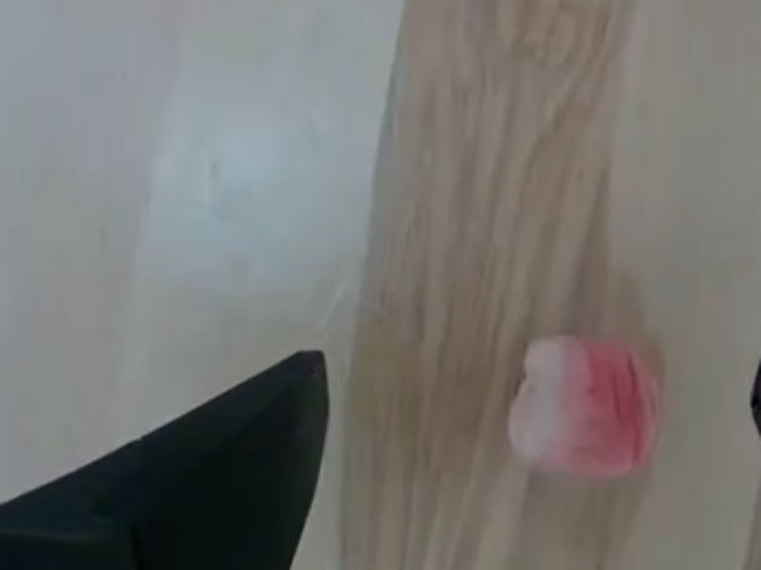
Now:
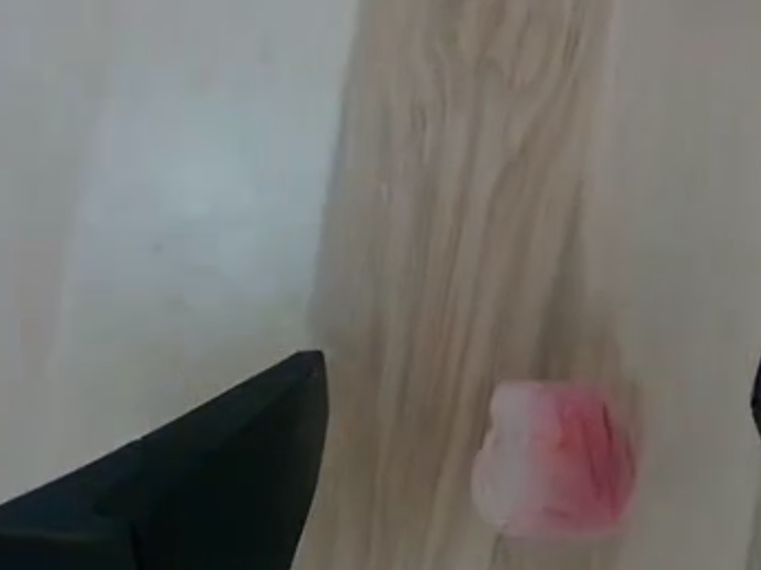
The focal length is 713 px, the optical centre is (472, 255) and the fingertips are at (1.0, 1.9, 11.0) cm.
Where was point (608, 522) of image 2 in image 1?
[632, 460]
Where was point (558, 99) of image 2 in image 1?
[587, 81]
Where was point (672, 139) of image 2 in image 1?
[692, 119]
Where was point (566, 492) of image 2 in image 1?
[594, 433]
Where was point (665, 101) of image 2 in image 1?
[686, 85]
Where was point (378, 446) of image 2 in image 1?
[423, 394]
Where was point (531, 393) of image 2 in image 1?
[563, 346]
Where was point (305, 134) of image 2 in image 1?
[356, 111]
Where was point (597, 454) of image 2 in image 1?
[623, 400]
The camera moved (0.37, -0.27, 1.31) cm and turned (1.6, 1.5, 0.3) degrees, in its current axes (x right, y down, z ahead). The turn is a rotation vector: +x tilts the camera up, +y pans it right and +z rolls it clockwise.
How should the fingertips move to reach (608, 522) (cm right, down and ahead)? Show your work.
Same point in image 1: (632, 460)
Lens distortion: small
Without the rotation = (632, 460) rotated by (-1.6, -1.5, -0.3) degrees = (615, 480)
Parallax in y = 480 - 522 = -42 px
Pixels from centre = 480 - 255 = 225 px
Depth = (focal length * move down - pixels from centre * move ahead) / parallax = (713 * (-0.27) - 225 * 1.31) / (-42) = (-192.51 - 294.75) / (-42) = -487.26 / (-42) = 11.6 cm
Right of the camera = (x - centre x) * depth / focal length = (608 - 472) * 11.6 / 713 = 2.2 cm
Down from the camera = (y - centre y) * depth / focal length = (522 - 255) * 11.6 / 713 = 4.3 cm
Offset = (right, down, depth) - fingertips = (2.2, 4.3, 11.6) - (1.0, 1.9, 11.0) = (1.2, 2.4, 0.6) cm
Between the fingers? no
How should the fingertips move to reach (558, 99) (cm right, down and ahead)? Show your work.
Same point in image 1: (587, 81)
Lens distortion: small
Without the rotation = (587, 81) rotated by (-1.6, -1.5, -0.3) degrees = (566, 102)
Parallax in x = 566 - 558 = 8 px, too small to triangulate
Estimated depth ≈ 13.3 cm
Right of the camera = (x - centre x) * depth / focal length = (558 - 472) * 13.3 / 713 = 1.6 cm
Down from the camera = (y - centre y) * depth / focal length = (99 - 255) * 13.3 / 713 = -2.9 cm
Offset = (right, down, depth) - fingertips = (1.6, -2.9, 13.3) - (1.0, 1.9, 11.0) = (0.6, -4.8, 2.3) cm
Between the fingers? no
